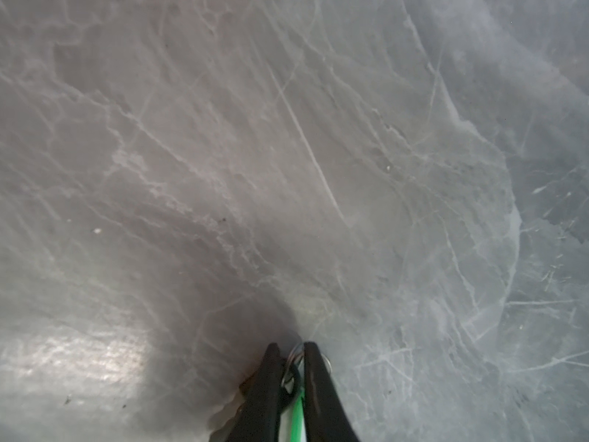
Q1. From the camera's point of view, which is nearer: the green tag at (297,413) or pixel (22,41)?
A1. pixel (22,41)

Q2. Pixel (561,384) further away than pixel (236,48)?
A2. yes

Q3. i need the depth for pixel (96,324)
[m] Leave out the unit.
A3. 0.084

Q4. Give me the range from the camera to pixel (394,366). [m] Leave out the unit.
A4. 0.124

